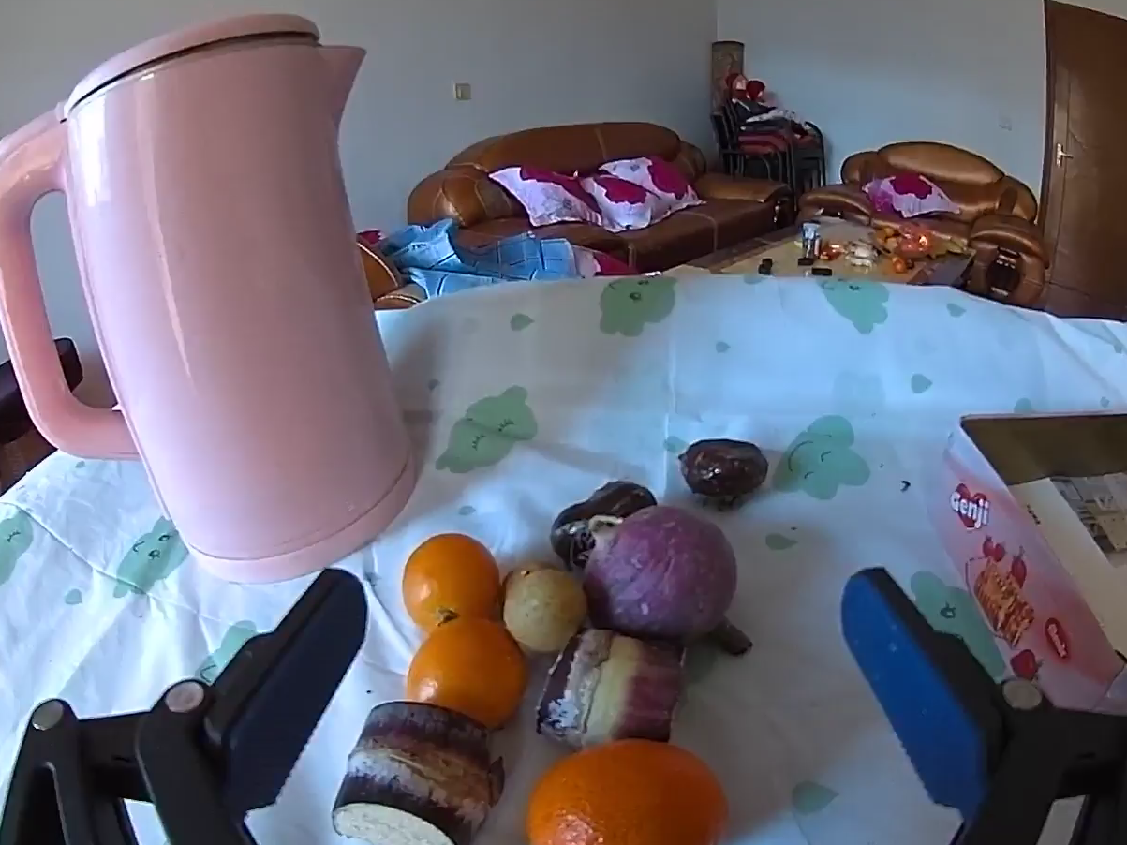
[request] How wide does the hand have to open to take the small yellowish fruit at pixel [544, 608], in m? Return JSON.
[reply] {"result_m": 0.025}
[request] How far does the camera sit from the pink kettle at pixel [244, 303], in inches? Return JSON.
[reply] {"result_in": 7.2}
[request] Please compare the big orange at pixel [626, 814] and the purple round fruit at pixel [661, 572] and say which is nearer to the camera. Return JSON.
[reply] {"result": "big orange"}
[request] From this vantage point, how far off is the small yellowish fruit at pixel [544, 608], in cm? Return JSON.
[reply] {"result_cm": 16.2}
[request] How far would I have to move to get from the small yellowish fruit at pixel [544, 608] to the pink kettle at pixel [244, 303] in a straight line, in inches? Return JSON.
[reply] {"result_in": 6.1}
